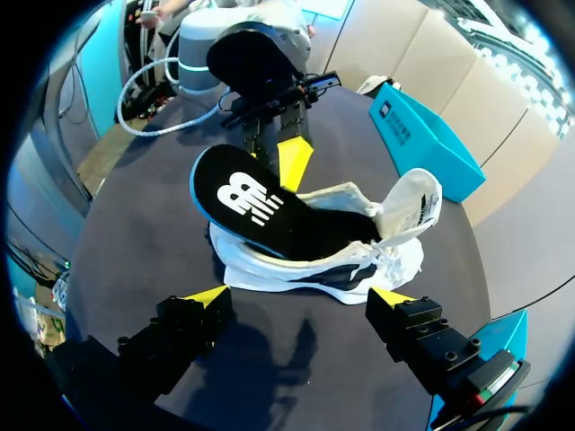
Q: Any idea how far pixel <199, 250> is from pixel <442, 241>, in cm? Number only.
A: 47.5
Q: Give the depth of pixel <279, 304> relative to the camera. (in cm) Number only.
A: 21.0
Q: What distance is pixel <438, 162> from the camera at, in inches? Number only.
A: 13.3
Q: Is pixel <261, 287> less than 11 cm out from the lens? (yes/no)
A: No
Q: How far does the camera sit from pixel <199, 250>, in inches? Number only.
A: 8.5
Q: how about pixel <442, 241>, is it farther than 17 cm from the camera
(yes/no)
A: Yes
